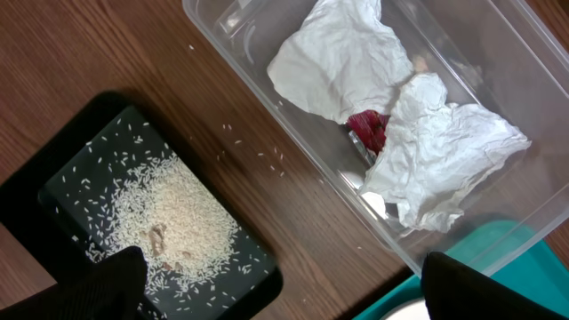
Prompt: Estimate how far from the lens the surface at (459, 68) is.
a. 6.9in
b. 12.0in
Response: b.

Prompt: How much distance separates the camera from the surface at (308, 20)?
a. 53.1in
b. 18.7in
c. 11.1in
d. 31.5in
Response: c.

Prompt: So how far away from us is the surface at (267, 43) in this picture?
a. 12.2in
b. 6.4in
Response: a.

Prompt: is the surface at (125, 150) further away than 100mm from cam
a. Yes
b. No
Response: a.

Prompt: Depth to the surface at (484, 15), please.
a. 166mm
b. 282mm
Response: b.

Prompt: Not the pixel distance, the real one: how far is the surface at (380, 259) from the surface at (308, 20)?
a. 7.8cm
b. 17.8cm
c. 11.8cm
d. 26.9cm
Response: d.

